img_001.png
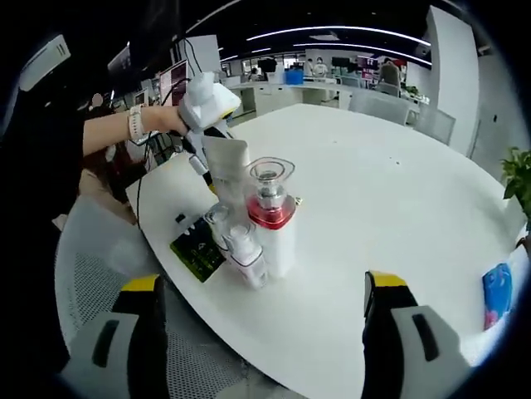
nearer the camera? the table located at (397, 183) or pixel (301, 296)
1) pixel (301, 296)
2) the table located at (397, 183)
1)
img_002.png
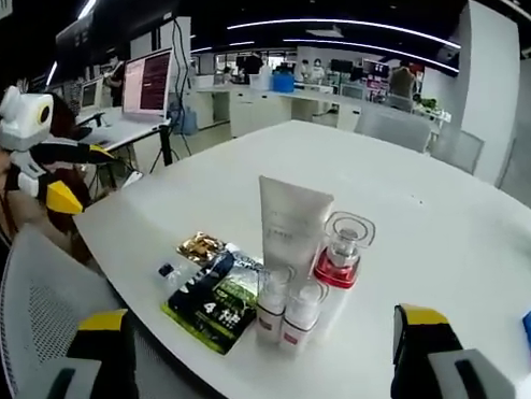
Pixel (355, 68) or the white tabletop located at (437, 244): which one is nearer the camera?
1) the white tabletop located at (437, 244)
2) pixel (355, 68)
1)
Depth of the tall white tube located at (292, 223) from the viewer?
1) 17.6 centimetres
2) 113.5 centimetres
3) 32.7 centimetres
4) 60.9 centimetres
1)
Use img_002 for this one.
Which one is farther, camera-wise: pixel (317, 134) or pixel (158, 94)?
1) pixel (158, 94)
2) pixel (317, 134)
2)
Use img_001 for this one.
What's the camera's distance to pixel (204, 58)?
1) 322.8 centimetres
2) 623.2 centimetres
1)
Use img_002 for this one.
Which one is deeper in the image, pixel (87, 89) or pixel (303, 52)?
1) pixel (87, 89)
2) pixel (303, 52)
2)
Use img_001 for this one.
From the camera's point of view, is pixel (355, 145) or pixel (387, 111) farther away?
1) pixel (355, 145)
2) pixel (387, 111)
2)
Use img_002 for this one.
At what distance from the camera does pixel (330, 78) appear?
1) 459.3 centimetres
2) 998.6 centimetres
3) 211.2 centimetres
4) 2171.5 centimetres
1)
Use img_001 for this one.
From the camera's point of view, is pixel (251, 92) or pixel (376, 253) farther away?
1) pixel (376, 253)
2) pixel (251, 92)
2)
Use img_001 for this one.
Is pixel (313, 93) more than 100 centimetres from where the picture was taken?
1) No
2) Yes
2)
